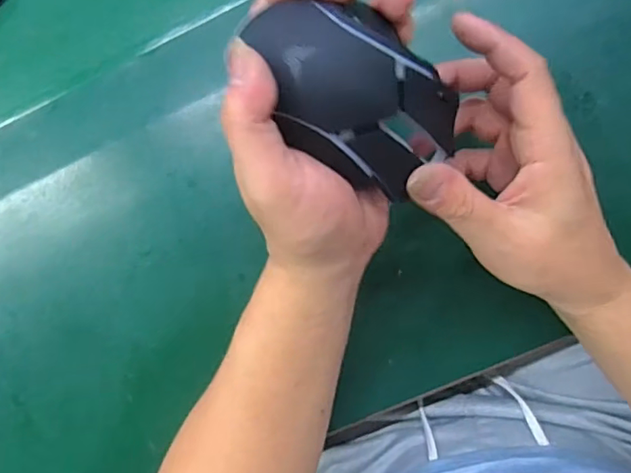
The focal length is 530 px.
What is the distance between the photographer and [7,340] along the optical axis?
0.403 meters

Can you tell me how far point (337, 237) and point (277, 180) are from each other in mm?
43

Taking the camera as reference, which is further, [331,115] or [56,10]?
[56,10]

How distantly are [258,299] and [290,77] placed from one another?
12.8 centimetres

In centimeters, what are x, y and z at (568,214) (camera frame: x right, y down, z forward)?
(12.3, -1.1, 26.2)

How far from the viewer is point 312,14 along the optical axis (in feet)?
0.716

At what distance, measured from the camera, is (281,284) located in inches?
10.96

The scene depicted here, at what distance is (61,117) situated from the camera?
0.395 m

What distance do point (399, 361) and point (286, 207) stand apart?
0.186 m

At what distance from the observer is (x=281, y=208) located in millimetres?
229

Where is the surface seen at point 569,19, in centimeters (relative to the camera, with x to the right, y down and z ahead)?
(17.0, -14.6, 34.6)

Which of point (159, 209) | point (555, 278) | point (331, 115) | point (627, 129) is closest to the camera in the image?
point (331, 115)

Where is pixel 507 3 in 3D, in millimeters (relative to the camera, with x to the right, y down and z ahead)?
(130, -158, 347)

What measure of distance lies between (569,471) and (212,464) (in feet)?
0.775

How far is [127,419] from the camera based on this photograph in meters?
0.397

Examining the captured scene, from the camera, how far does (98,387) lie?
1.310ft

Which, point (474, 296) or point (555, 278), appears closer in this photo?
point (555, 278)

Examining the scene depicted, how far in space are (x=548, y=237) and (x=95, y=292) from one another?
306mm

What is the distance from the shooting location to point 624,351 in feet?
0.948

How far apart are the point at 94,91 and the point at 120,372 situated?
0.689 ft

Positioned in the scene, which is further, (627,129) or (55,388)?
(55,388)

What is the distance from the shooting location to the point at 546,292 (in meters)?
0.281

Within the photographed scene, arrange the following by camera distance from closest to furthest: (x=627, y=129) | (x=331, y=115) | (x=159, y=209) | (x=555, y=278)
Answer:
(x=331, y=115), (x=555, y=278), (x=627, y=129), (x=159, y=209)
